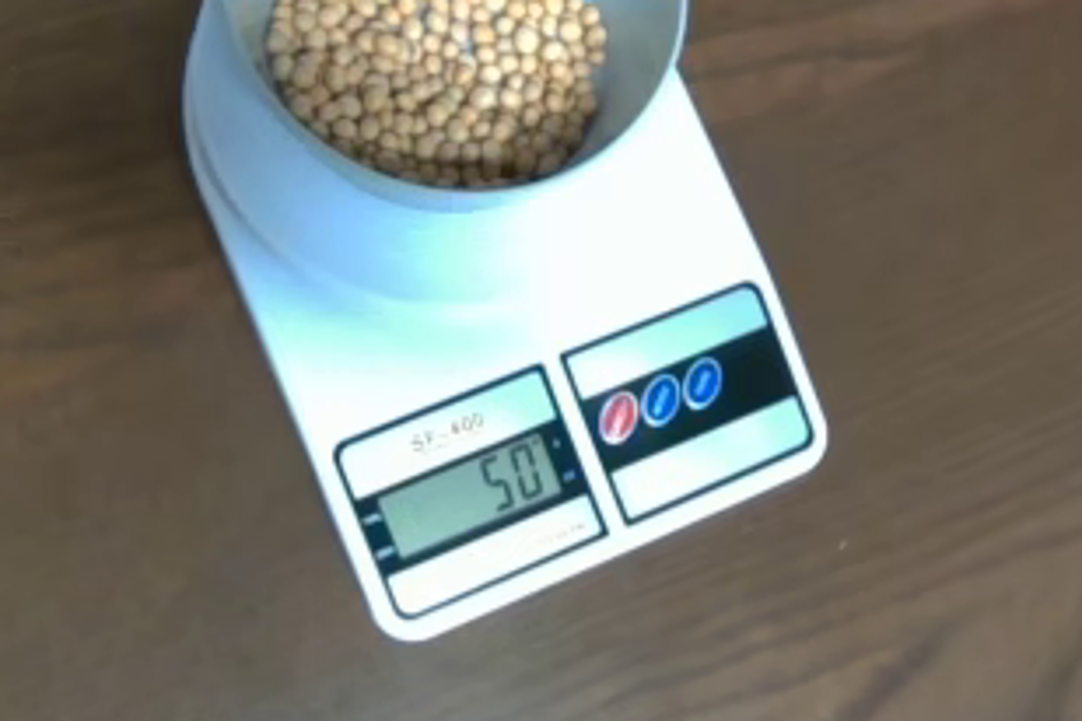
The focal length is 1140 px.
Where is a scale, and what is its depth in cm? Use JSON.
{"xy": [530, 348], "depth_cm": 34.0}
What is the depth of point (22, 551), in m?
0.330
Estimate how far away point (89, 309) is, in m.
0.344
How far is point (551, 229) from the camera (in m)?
0.309
